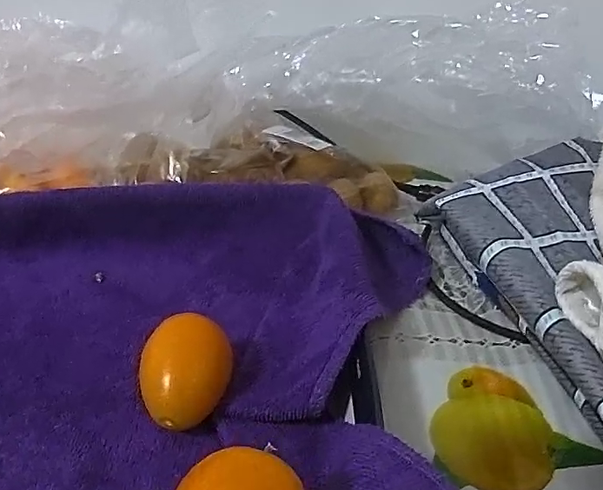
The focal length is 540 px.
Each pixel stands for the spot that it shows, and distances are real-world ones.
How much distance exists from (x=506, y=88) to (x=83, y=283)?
0.23m

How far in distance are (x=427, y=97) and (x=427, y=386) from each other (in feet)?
0.47

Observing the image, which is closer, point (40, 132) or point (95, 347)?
point (95, 347)

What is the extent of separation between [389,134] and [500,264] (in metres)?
0.12

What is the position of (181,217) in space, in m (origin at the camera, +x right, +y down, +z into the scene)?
(-0.058, -0.014, 0.256)

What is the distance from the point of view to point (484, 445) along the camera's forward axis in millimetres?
177

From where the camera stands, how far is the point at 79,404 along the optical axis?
17.6 centimetres

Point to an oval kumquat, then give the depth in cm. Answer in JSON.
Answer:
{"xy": [184, 372], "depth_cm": 16.3}

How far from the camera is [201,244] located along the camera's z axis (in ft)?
0.84

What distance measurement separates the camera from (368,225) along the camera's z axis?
0.26 meters

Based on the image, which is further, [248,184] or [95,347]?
[248,184]

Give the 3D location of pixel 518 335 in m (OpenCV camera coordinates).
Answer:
(0.100, 0.037, 0.229)

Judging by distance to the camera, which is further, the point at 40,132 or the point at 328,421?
the point at 40,132

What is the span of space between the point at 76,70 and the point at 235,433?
23.6 cm

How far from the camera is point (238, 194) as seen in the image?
256 millimetres

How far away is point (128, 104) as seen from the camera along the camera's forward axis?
286 millimetres

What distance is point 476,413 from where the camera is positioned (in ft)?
0.62

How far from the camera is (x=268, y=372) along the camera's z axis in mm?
182
